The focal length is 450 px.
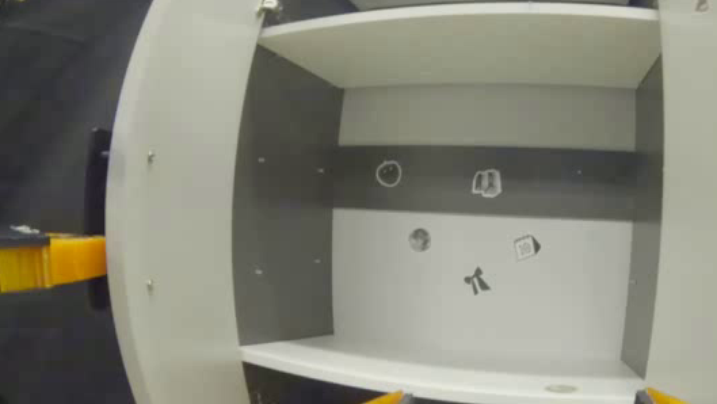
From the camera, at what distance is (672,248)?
280 mm

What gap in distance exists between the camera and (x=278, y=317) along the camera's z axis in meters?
0.61

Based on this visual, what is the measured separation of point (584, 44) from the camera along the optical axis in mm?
431

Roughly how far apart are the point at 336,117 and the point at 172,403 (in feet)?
1.87

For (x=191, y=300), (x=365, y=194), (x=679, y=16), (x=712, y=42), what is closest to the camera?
(x=712, y=42)

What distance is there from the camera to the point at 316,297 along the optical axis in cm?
72.0

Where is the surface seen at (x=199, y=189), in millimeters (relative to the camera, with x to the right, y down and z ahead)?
(-185, -18, 476)

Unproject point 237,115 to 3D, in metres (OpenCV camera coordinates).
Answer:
(-0.156, -0.118, 0.521)

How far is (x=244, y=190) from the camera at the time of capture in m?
0.55

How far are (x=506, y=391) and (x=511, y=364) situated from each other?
0.534 feet

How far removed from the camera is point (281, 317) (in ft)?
2.03

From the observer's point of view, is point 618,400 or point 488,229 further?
point 488,229

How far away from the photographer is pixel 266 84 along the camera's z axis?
22.50 inches

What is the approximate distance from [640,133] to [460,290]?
0.40 metres

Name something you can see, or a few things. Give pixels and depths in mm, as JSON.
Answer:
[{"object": "cabinet", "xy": [477, 179], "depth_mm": 678}]

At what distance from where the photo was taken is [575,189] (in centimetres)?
60.8

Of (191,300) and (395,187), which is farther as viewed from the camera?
(395,187)

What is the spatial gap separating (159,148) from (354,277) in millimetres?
453
